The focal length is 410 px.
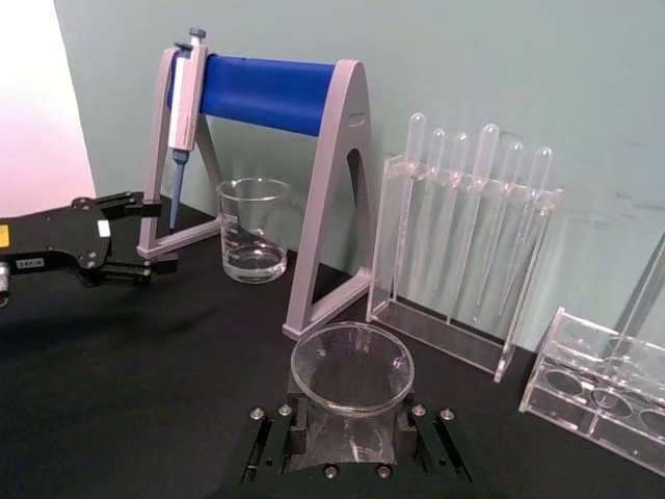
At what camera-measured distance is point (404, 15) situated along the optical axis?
0.41 metres

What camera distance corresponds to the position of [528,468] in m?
0.31

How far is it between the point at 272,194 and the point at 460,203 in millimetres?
250

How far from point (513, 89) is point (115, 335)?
0.46 m

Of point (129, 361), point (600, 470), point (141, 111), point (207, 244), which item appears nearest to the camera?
point (600, 470)

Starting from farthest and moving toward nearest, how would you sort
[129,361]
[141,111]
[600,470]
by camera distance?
[141,111] → [129,361] → [600,470]

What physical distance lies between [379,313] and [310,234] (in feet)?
0.45

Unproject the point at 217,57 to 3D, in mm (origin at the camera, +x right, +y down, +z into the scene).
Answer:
(-129, -221, 468)

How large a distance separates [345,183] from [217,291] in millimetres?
211

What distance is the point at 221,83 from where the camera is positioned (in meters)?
0.47

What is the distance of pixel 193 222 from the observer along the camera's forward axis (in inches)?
27.66

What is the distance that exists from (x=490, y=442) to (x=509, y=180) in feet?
0.72

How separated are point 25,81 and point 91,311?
2.219 ft

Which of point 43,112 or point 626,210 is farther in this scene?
point 43,112

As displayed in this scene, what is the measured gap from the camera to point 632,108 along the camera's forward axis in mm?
322

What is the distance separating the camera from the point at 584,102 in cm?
34.1

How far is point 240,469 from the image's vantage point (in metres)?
0.12

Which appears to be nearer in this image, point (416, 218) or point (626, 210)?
point (626, 210)

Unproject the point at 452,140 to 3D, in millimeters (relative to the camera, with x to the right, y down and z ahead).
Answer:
(111, -98, 369)

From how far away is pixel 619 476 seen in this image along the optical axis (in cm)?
30.9

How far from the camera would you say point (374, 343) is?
164mm

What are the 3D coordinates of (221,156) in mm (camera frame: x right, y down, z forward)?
(-179, -155, 676)

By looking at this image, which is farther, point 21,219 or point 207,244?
point 207,244
